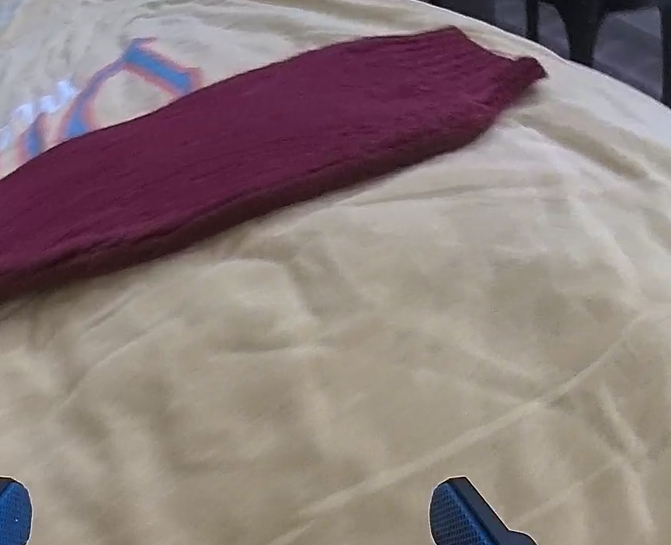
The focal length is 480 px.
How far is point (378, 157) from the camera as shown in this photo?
21.6 centimetres

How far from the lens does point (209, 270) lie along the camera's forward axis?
196 mm

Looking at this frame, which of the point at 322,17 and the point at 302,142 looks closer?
the point at 302,142

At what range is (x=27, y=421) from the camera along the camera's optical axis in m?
0.17

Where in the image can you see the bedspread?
(399, 353)

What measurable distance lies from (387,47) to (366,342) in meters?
0.22

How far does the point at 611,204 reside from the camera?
191mm

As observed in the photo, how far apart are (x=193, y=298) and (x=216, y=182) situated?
0.06 meters

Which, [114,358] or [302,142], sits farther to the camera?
[302,142]

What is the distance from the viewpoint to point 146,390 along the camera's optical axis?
6.55 inches

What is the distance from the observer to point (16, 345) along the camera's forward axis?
0.19 meters

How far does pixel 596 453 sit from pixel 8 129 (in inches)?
21.04

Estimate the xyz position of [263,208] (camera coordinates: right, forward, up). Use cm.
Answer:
(-3.1, 21.0, 2.9)

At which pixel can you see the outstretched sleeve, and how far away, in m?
(212, 159), 0.236 m

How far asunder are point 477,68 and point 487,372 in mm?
194

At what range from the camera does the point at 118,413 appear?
16.2 cm

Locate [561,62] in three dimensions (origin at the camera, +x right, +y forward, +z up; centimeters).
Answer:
(16.0, 28.0, 14.5)

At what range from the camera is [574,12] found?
65.0 centimetres
